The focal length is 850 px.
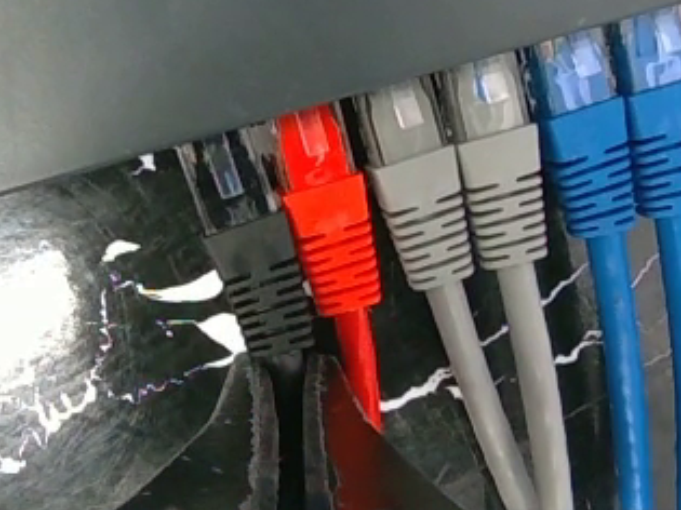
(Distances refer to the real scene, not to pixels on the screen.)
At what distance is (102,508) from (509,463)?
74 millimetres

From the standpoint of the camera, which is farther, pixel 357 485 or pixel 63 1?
pixel 63 1

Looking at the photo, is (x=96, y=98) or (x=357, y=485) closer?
(x=357, y=485)

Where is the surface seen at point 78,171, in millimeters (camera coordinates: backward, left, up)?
(-115, 36, 11)

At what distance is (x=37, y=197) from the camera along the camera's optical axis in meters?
0.14

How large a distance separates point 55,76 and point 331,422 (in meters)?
0.06

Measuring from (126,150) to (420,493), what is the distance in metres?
0.06

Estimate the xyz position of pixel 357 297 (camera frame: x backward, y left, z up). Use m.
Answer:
(-0.136, -0.003, -0.007)

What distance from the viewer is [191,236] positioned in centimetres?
14.4

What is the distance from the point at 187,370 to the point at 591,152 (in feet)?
0.25

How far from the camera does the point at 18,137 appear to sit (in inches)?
4.42

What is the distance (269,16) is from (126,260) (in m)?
0.05

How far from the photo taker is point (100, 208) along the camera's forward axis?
0.460ft

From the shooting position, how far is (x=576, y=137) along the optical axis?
13.5 cm

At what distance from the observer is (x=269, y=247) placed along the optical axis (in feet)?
0.42

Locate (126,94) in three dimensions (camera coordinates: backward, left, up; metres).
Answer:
(-0.114, 0.029, 0.022)

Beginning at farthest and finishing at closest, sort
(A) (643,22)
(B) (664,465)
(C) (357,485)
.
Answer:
(B) (664,465), (A) (643,22), (C) (357,485)

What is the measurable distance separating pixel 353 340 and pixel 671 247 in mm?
56

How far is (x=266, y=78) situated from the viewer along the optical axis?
118 millimetres

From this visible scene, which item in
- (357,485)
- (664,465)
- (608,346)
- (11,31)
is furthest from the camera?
(664,465)

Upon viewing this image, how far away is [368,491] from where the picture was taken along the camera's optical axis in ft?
0.28

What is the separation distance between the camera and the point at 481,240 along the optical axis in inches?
5.40
